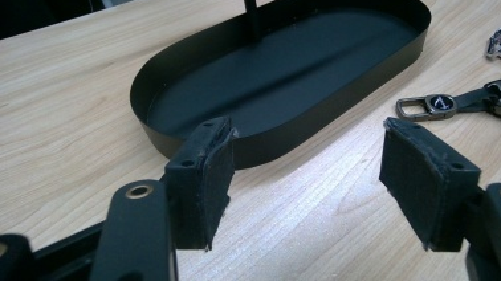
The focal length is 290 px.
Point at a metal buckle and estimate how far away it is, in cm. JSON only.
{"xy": [438, 105], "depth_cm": 21.6}
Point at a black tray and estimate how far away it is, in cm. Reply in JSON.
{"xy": [281, 80], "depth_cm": 26.2}
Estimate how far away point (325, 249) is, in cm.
15.3
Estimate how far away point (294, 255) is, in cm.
15.2
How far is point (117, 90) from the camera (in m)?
0.274
